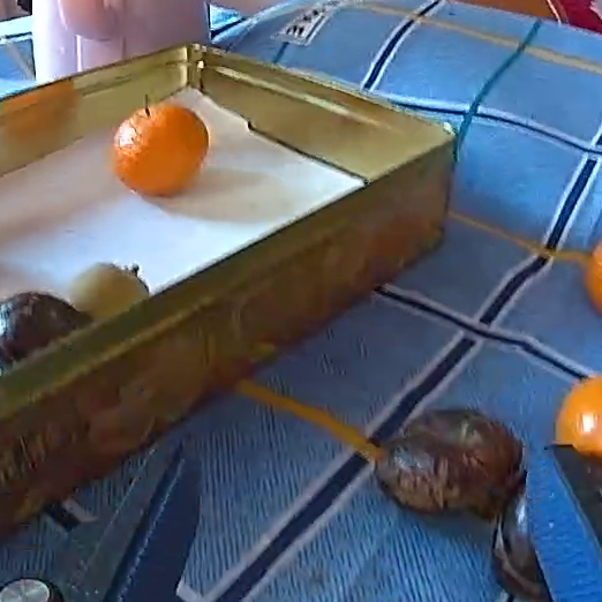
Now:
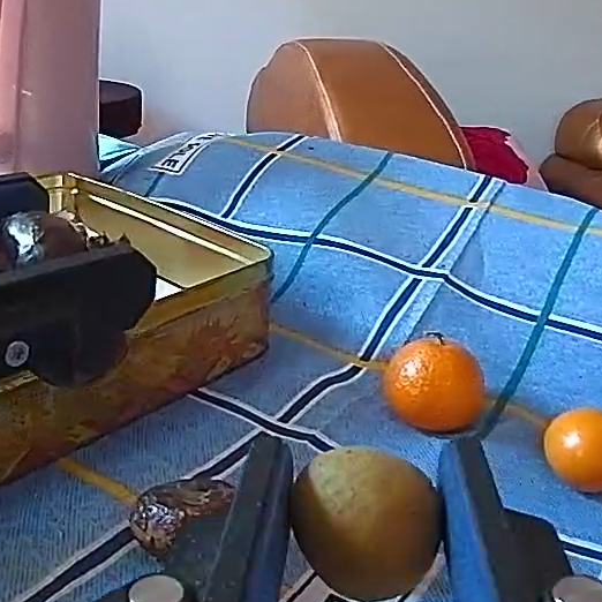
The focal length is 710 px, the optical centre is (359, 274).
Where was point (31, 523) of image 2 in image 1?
[226, 469]
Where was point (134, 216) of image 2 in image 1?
[276, 90]
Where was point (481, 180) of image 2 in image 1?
out of view
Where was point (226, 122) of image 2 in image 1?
out of view
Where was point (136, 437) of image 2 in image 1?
[326, 351]
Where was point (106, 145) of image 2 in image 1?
[213, 14]
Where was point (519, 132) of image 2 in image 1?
out of view
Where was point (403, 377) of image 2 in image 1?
out of view
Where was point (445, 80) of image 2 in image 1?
out of view
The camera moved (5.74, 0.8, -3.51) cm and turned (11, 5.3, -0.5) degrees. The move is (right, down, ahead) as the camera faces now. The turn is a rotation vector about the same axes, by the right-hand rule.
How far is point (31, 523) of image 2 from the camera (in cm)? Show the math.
Same point in image 1: (226, 469)
Lens distortion: too large to triangulate
Estimated depth ≈ 22.3 cm
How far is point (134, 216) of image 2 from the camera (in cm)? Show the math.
Same point in image 1: (276, 90)
Lens distortion: too large to triangulate
Estimated depth ≈ 41.8 cm
